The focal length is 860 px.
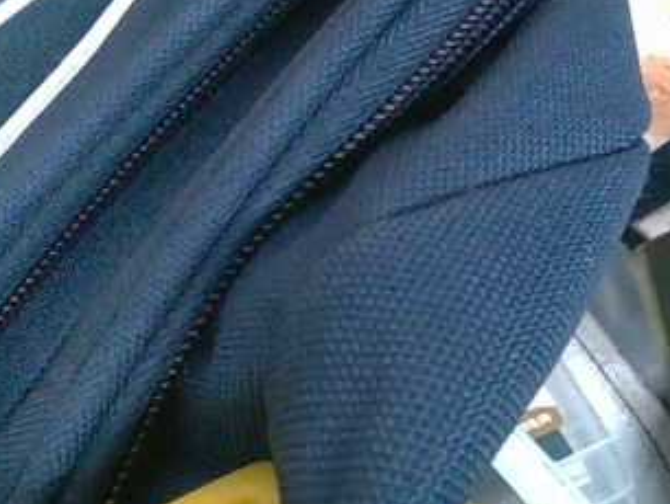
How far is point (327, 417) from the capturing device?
0.247ft

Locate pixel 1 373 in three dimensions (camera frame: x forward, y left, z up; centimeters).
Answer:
(11.7, 4.6, -1.7)

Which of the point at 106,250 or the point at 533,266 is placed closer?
the point at 533,266

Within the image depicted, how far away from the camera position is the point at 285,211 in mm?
101

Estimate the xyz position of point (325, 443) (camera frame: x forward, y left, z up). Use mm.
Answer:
(74, 1, -16)

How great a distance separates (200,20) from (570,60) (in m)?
0.051

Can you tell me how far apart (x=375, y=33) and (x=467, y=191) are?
0.025 m

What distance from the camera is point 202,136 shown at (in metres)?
0.121

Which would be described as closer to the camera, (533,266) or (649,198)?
(533,266)

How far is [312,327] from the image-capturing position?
8.3cm

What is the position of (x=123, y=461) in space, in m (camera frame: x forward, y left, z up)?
(0.104, 0.026, -0.025)

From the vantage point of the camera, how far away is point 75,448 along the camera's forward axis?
10.2cm

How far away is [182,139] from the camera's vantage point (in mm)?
121

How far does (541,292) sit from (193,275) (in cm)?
4.3

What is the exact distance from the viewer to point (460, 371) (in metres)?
0.073

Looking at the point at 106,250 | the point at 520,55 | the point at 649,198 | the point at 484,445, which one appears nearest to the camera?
the point at 484,445

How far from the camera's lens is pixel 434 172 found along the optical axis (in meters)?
0.089

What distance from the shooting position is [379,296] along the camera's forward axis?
80 mm

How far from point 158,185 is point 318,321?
4.7cm

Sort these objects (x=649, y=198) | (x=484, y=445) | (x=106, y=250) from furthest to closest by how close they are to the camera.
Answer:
(x=649, y=198), (x=106, y=250), (x=484, y=445)
